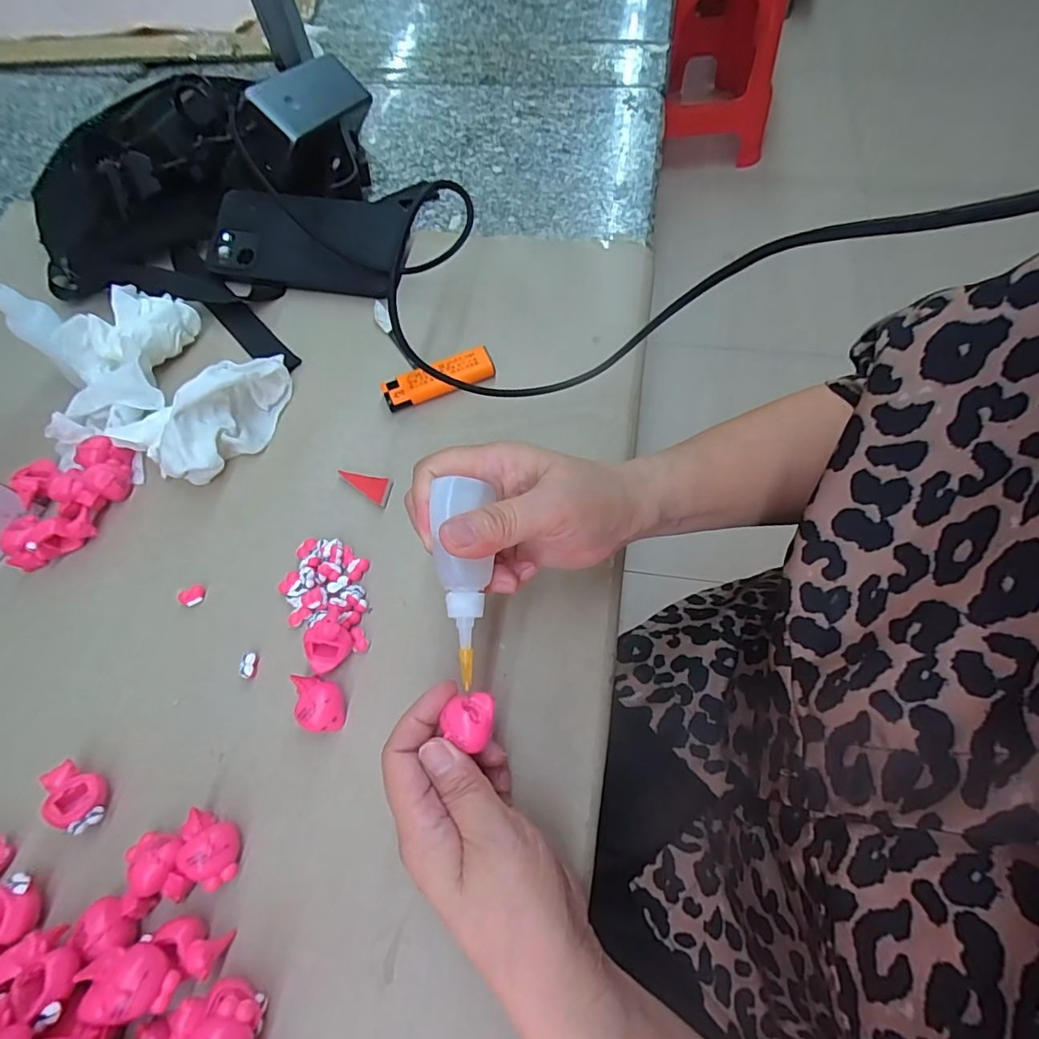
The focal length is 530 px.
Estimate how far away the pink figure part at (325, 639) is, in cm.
29.8
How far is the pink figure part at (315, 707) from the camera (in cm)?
28.9
